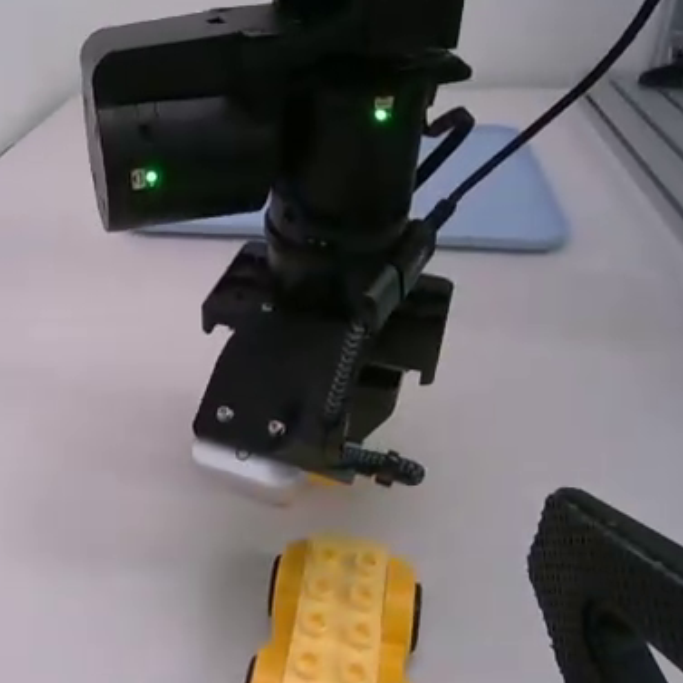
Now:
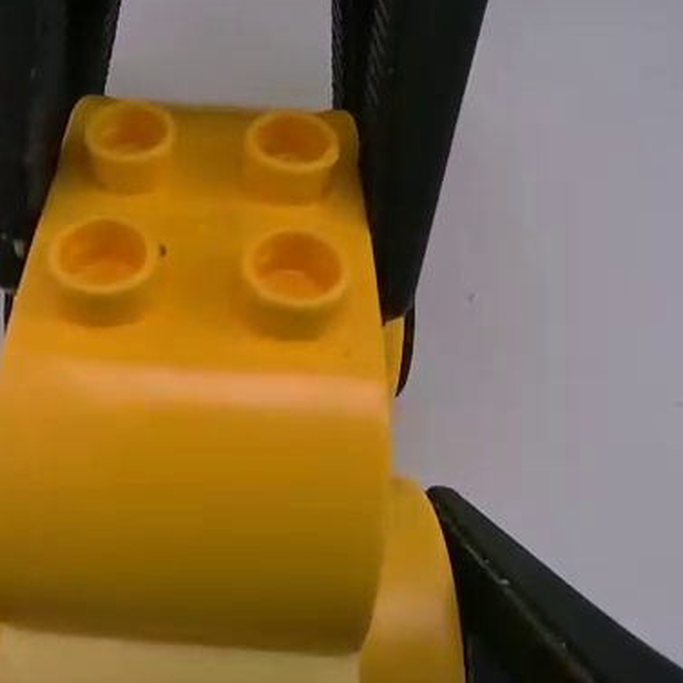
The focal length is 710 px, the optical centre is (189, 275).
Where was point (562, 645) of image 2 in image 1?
on the gripper
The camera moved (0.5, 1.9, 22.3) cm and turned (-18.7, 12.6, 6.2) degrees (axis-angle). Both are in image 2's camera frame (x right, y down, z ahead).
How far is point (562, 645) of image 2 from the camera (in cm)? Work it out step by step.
Same point in image 1: it moves with the camera, so can't triangulate
Depth by eye ~ 5.6 cm
